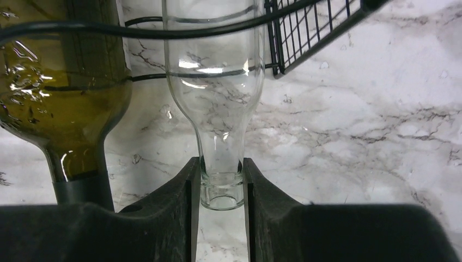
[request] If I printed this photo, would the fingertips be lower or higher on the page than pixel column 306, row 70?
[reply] lower
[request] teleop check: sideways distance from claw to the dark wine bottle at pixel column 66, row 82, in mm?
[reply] 77 left
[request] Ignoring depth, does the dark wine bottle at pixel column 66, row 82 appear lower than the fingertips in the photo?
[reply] no
